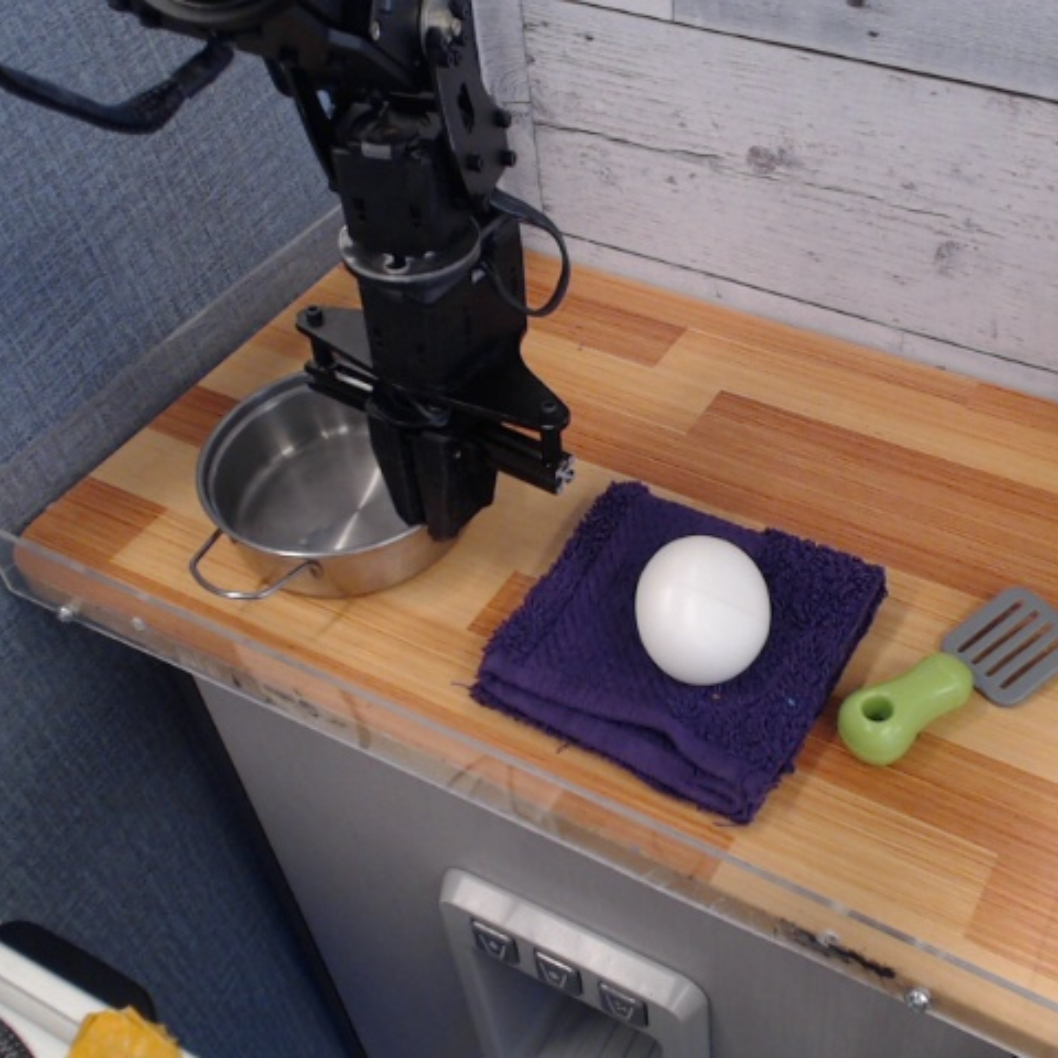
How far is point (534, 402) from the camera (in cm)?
40.4
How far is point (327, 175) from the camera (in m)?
0.376
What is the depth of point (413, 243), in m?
0.374
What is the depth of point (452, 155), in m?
0.356
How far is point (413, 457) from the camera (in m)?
0.441
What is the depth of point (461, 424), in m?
0.418
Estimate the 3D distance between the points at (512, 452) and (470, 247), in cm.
6.6
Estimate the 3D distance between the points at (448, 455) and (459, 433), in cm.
0.8
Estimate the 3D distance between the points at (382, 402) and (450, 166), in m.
0.089
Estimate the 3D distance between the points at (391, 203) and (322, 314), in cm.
8.0
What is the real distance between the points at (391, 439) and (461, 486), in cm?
2.7
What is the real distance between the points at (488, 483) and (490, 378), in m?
0.054
